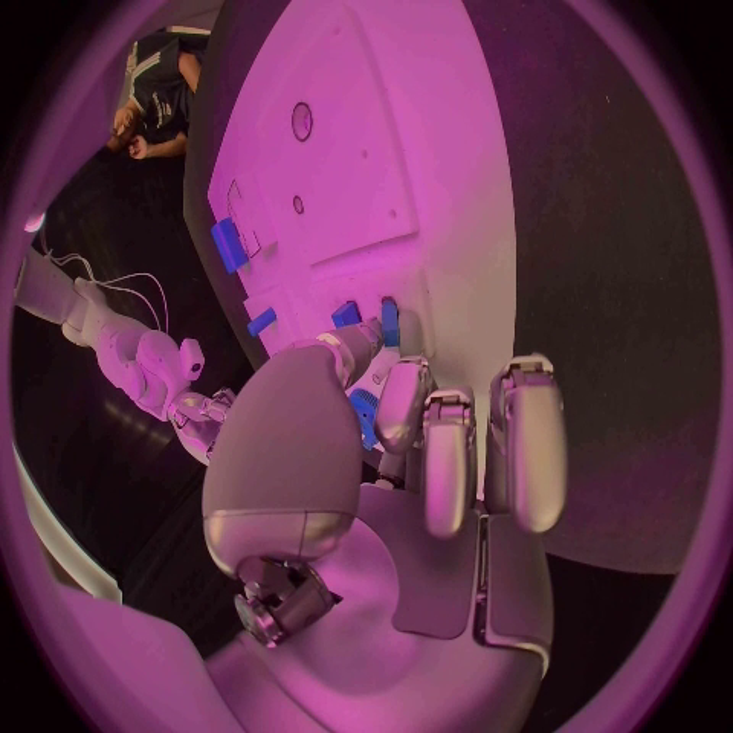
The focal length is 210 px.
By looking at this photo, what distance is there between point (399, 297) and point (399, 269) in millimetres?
15

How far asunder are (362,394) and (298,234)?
14.7 centimetres

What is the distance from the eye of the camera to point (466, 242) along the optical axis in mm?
95

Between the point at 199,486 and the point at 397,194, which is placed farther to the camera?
the point at 199,486

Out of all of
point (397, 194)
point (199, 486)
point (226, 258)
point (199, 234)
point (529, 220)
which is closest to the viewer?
point (529, 220)

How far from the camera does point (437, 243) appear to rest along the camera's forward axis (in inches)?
4.11

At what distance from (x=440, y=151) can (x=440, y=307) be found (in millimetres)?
73

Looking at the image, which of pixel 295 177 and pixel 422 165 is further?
pixel 295 177

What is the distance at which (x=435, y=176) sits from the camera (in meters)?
0.085

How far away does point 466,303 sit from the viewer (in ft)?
0.369

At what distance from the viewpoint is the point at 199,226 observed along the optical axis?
0.353 m

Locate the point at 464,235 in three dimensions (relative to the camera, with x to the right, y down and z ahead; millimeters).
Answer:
(49, -55, 94)

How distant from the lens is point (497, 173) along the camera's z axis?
6.8 cm

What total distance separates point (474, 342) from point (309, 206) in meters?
0.141

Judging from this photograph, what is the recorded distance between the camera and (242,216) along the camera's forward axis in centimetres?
17.7

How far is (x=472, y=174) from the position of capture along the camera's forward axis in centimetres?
7.5

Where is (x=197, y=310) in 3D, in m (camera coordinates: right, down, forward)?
(-0.861, -0.225, 0.801)

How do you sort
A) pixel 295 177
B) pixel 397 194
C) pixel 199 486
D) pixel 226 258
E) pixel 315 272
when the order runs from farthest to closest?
pixel 199 486 > pixel 226 258 > pixel 315 272 > pixel 295 177 > pixel 397 194

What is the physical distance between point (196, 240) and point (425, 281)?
65.7cm

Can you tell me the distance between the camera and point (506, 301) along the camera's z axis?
98mm

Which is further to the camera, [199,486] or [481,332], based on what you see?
[199,486]

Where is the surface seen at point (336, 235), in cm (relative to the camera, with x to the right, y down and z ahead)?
(-2.4, -7.4, 13.4)

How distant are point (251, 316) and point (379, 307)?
291 millimetres
